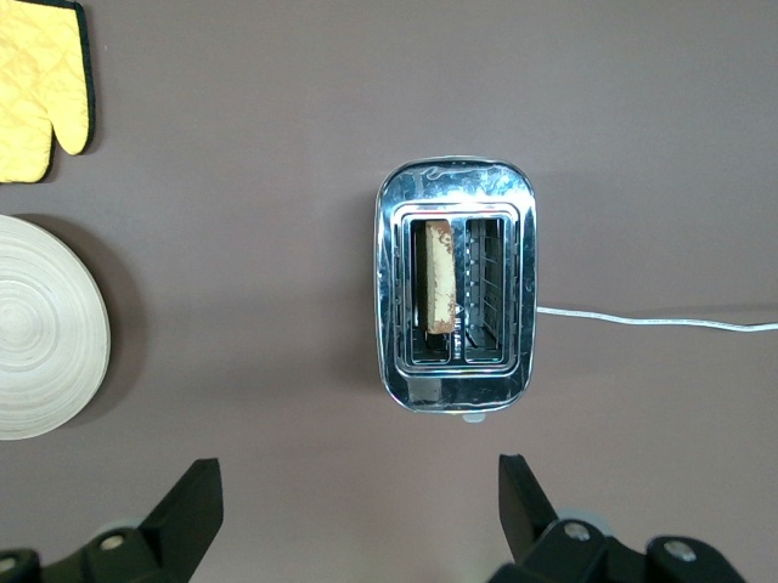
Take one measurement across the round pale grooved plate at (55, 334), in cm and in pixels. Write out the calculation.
True size ~ 25.6 cm
Edges: (54, 237), (54, 428)
Apparent size = 428 - 237 = 191 px
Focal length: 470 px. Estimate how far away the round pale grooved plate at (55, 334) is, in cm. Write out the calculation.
Distance = focal length * true size / apparent size = 470 * 25.6 / 191 = 63.0 cm
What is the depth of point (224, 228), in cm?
62.5
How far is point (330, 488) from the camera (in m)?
0.678
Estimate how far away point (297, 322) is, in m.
0.641
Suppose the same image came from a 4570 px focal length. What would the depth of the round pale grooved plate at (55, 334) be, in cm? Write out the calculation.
Distance = focal length * true size / apparent size = 4570 * 25.6 / 191 = 612.5 cm
